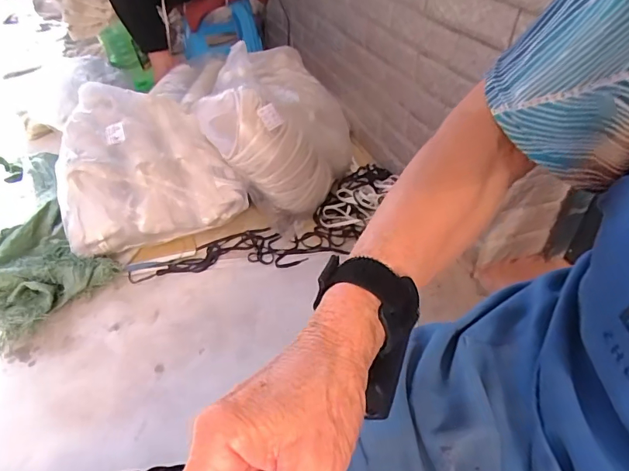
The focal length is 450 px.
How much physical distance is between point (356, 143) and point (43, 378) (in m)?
1.016

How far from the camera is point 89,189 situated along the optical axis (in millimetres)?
969

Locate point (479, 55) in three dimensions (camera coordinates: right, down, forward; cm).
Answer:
(27.8, -30.6, 78.6)

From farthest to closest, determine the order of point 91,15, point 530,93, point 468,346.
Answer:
point 91,15
point 468,346
point 530,93

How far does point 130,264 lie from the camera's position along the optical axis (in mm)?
1006

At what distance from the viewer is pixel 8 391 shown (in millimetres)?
766

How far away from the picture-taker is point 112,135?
1019mm

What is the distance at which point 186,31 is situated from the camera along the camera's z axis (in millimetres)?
2289

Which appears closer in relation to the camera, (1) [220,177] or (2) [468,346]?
(2) [468,346]

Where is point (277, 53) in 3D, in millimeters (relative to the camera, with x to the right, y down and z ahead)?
(-99, -479, 1171)

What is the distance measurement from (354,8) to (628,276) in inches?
44.24

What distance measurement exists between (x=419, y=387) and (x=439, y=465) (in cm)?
5.3

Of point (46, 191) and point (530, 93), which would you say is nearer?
point (530, 93)

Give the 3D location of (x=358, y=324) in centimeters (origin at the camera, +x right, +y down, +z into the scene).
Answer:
(2.2, 4.5, 22.9)

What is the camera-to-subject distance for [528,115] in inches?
11.14

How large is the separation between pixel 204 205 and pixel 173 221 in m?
0.081

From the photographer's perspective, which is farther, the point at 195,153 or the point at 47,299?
the point at 195,153

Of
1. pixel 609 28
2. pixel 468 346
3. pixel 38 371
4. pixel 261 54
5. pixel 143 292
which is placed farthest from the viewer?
pixel 261 54

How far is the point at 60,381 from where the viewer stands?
2.482 feet

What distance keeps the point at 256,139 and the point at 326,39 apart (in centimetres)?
63.9

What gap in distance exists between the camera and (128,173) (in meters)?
0.981

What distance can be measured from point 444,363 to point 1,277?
94.0 cm

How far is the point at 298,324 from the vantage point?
0.831 m
